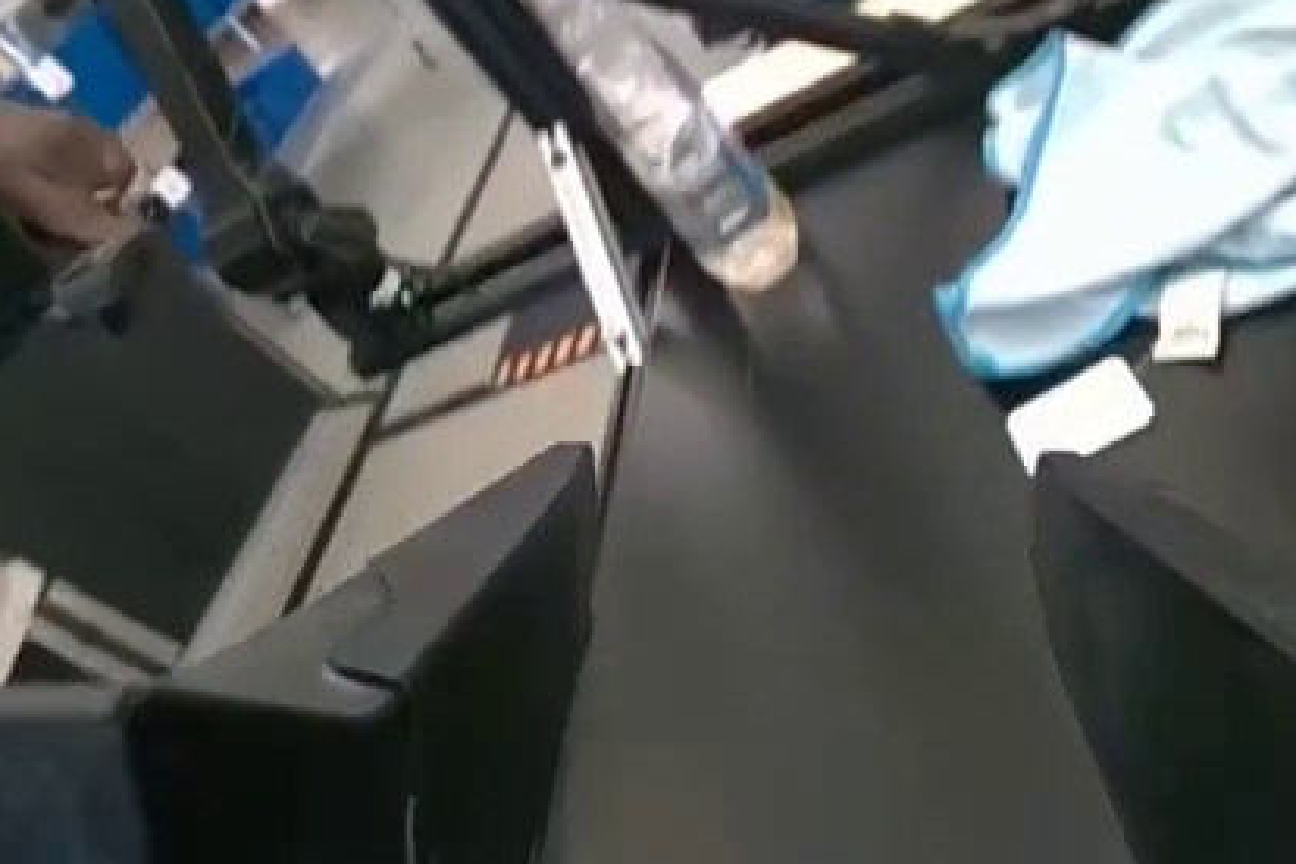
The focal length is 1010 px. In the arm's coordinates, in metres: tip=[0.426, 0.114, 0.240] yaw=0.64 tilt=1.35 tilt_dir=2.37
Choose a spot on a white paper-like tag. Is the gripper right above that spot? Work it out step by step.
White paper-like tag: at (1094, 411)
Spot straight below the gripper: below the picture
Gap right in the picture ≈ 0.004 m
Gap up in the picture ≈ 0.214 m
Picture right, in the arm's axes = (cos(yaw), sin(yaw)) = (cos(0.64), sin(0.64)) = (0.802, 0.597)
Picture up, in the arm's axes = (-sin(yaw), cos(yaw)) = (-0.597, 0.802)
Move = gap right · picture right + gap up · picture up = 0.004 · (0.802, 0.597) + 0.214 · (-0.597, 0.802) = (-0.125, 0.174) m
Target = tip + move = (0.426, 0.114) + (-0.125, 0.174) = (0.301, 0.288) m
Length of the move = √((-0.125)² + 0.174²) = 0.214 m
Lined up (within 0.02 m)? 0.214 ≥ 0.02, so no
